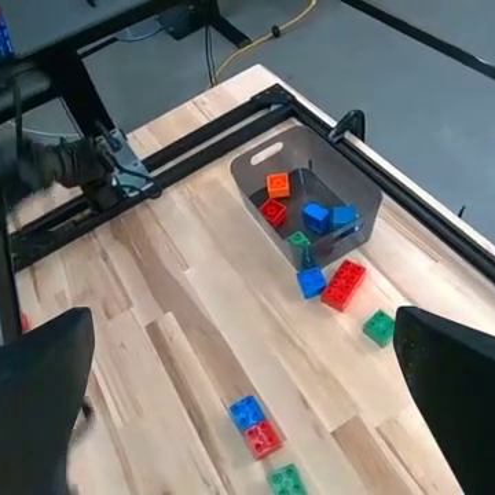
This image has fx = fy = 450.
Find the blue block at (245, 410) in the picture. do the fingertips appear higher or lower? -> higher
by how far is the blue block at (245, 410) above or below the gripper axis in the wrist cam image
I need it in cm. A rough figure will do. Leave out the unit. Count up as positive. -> -30
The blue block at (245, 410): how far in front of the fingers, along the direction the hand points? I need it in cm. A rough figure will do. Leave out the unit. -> 32
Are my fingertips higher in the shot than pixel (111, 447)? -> yes
